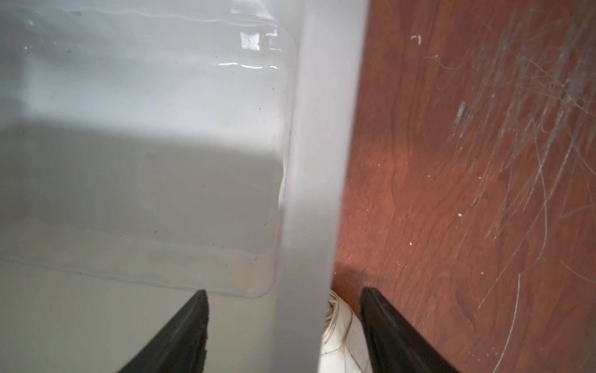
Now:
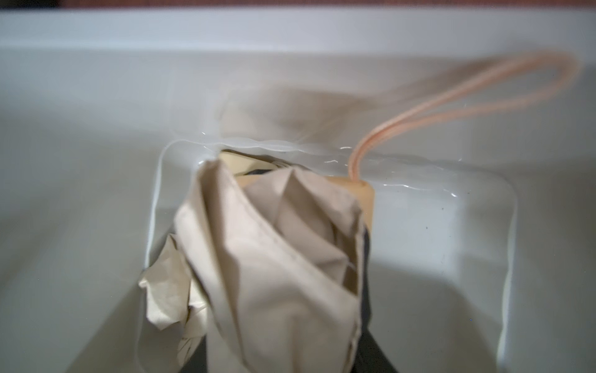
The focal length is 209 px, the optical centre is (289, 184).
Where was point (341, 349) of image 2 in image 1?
moved
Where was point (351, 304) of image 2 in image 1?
moved
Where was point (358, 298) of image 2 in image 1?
moved
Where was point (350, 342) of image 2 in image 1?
moved
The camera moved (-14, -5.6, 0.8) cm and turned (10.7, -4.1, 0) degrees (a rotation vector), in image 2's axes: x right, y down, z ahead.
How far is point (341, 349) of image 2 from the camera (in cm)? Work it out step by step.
Match in image 1: it moved, so can't triangulate
Estimated depth ≈ 5.9 cm
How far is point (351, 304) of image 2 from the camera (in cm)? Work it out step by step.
Match in image 1: it moved, so can't triangulate
Estimated depth ≈ 6.0 cm
